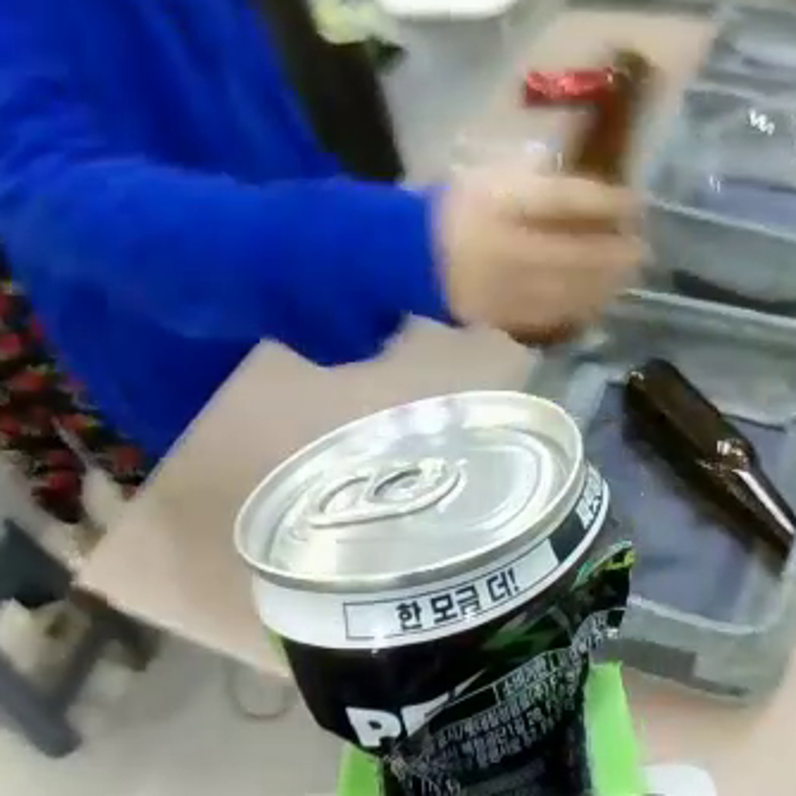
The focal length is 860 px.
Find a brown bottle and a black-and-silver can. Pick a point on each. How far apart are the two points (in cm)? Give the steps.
Brown bottle: at (692, 434), depth ≈ 60.2 cm
Black-and-silver can: at (437, 554), depth ≈ 10.6 cm
Difference across the image ≈ 18.4 cm
Depth difference = 60.2 - 10.6 = 49.6 cm
Straight-line distance = √(difference across the image² + depth difference²) = √(18.4² + 49.6²) = 52.9 cm
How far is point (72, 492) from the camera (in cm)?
151.7
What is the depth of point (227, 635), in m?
0.606
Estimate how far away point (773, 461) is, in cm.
62.6
